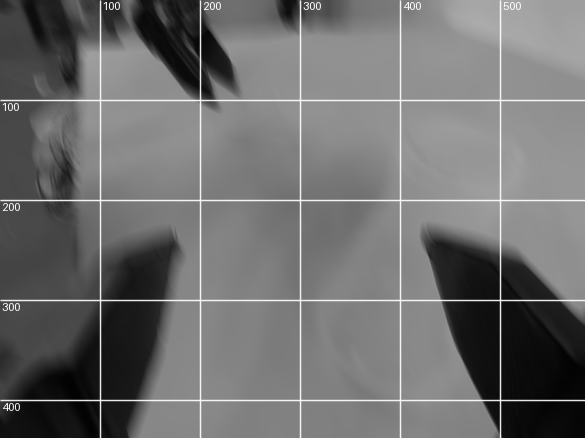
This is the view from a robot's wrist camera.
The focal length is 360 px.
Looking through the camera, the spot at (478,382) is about 8cm away.
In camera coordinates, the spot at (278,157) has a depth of 36cm.
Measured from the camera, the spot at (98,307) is 6cm away.
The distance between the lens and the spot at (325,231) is 27cm.
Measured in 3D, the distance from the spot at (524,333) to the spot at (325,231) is 21cm.
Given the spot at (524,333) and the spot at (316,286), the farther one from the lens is the spot at (316,286).
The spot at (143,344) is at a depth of 7cm.
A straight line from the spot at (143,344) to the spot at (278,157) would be 30cm long.
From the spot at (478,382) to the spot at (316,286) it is 16cm.
